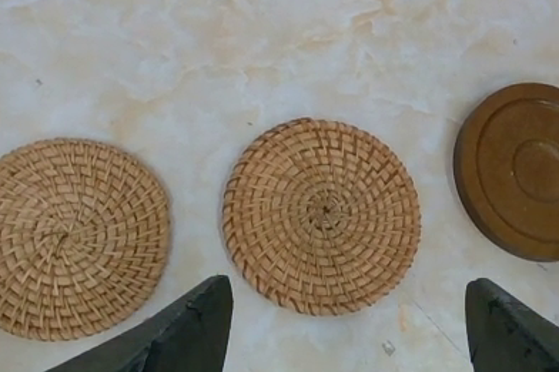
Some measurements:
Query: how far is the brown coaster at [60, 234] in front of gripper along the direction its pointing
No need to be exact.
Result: About 84 mm.
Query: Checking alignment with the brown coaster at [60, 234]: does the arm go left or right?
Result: Left.
